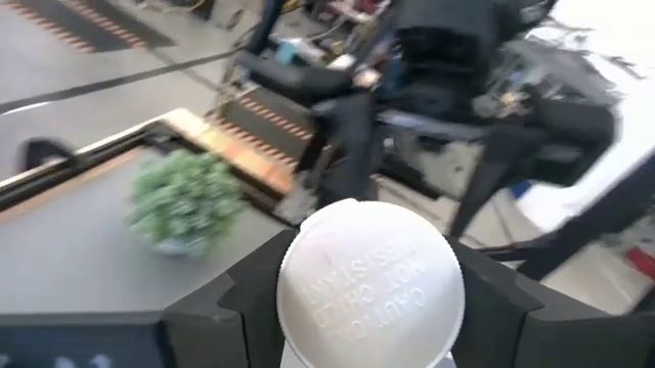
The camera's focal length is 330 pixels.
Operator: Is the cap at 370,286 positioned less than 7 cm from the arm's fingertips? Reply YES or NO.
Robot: YES
